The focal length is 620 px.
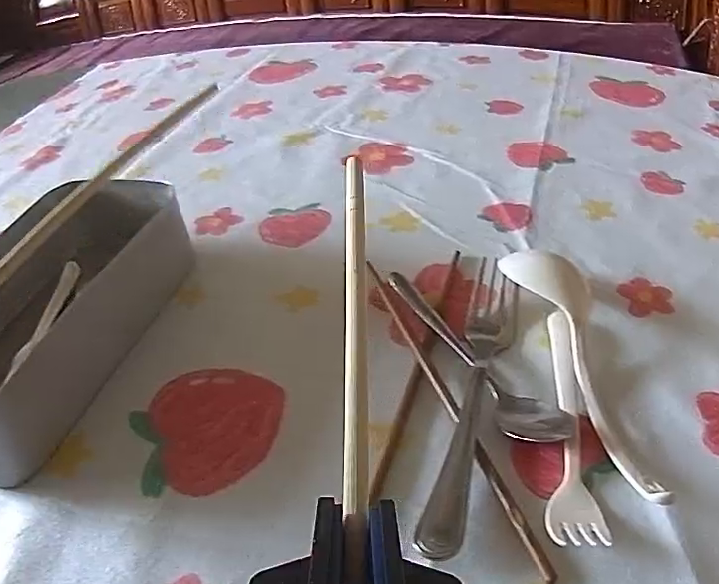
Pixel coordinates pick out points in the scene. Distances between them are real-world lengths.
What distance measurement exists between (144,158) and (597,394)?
45.3 cm

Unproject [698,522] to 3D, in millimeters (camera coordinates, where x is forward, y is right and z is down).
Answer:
(218, 145, 93)

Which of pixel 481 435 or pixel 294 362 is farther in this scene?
pixel 294 362

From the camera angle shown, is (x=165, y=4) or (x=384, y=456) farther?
(x=165, y=4)

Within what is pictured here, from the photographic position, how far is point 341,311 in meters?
0.345

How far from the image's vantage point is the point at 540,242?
1.233ft

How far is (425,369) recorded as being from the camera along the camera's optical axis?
29.9cm

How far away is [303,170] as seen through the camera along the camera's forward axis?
481mm

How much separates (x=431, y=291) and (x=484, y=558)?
0.547ft

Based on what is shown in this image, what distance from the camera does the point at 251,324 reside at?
34.6cm

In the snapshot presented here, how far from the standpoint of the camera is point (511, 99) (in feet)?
1.833

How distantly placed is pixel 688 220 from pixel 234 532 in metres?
0.352

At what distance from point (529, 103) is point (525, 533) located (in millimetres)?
436

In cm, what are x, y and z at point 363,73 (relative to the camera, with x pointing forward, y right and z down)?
(65.1, 0.5, -24.3)

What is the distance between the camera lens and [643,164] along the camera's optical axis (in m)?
0.446

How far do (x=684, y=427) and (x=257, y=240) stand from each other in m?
0.288

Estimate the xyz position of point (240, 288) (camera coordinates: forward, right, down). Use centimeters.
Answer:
(37.3, -7.3, -0.3)

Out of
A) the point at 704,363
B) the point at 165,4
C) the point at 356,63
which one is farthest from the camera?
the point at 165,4

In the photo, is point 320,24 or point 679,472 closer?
point 679,472

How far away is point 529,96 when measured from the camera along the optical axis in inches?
22.12

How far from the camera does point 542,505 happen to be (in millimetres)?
237

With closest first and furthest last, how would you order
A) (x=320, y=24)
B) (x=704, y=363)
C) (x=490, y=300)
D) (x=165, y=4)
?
1. (x=704, y=363)
2. (x=490, y=300)
3. (x=320, y=24)
4. (x=165, y=4)

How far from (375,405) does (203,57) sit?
26.50 inches
